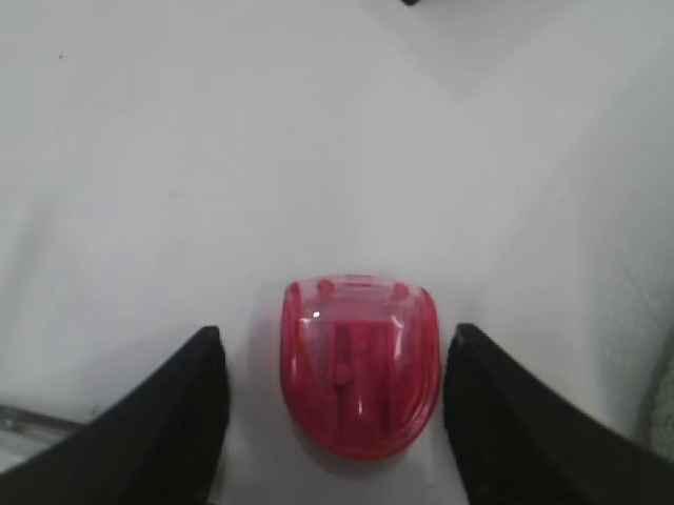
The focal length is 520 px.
object width the red pencil sharpener: 4 cm.
camera depth of the red pencil sharpener: 12 cm.
